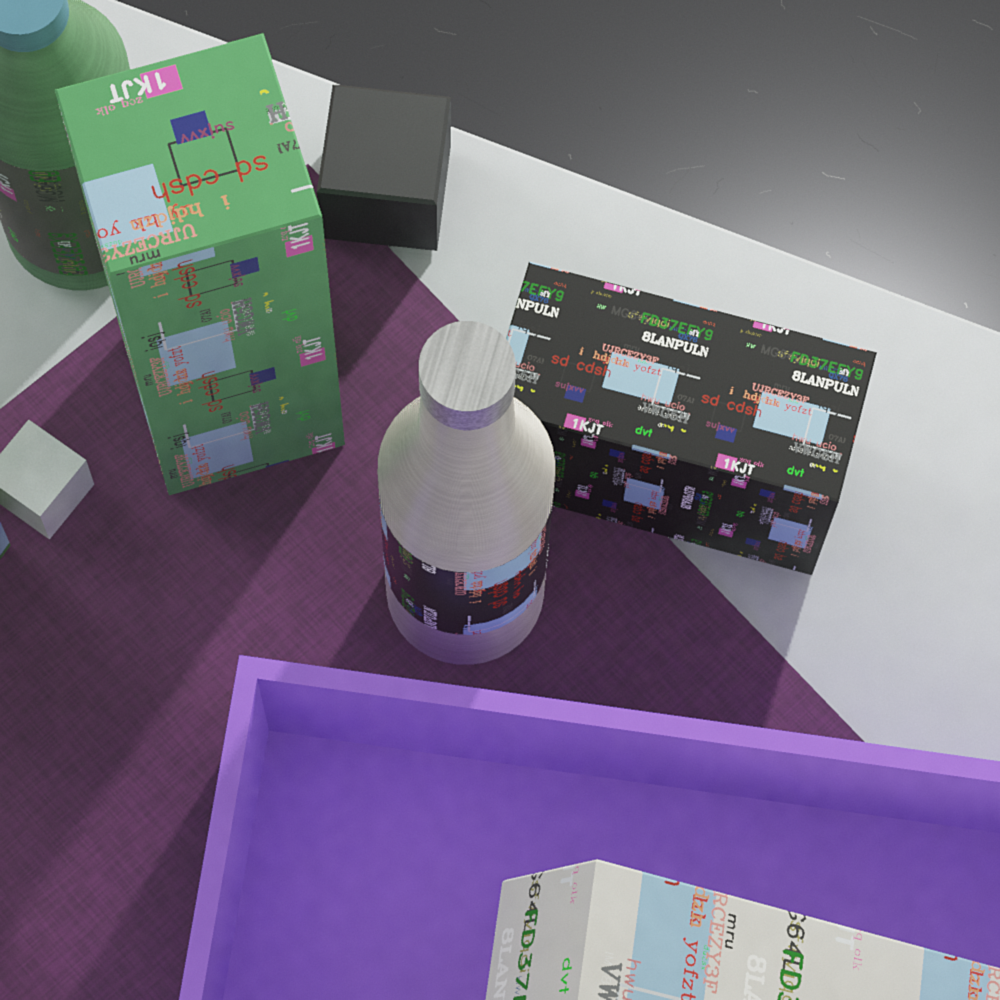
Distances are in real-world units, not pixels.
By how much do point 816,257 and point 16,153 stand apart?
930 mm

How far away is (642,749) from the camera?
1.09 m

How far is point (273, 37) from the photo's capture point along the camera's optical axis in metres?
1.98

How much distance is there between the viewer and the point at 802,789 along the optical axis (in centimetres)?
110.9

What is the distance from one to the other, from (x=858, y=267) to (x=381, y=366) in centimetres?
80.0

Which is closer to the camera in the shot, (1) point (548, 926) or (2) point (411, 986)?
(1) point (548, 926)

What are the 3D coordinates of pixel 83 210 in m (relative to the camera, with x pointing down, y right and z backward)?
(-0.107, -0.155, -1.132)

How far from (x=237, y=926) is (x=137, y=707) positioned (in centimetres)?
9.2

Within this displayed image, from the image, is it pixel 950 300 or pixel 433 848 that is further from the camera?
pixel 950 300

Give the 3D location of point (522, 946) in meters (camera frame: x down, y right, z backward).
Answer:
(0.148, 0.007, -1.008)

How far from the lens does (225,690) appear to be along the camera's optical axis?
114.5 centimetres

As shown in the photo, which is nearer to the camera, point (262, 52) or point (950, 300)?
point (262, 52)

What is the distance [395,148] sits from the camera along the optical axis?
1168 mm

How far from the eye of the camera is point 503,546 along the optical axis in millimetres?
1023

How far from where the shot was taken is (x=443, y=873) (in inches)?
44.12

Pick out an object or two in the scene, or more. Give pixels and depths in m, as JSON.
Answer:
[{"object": "cube", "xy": [42, 479], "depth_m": 1.142}, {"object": "block", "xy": [384, 167], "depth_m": 1.166}]

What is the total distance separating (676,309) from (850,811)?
19.7 centimetres

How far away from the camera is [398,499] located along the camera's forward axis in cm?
101.6
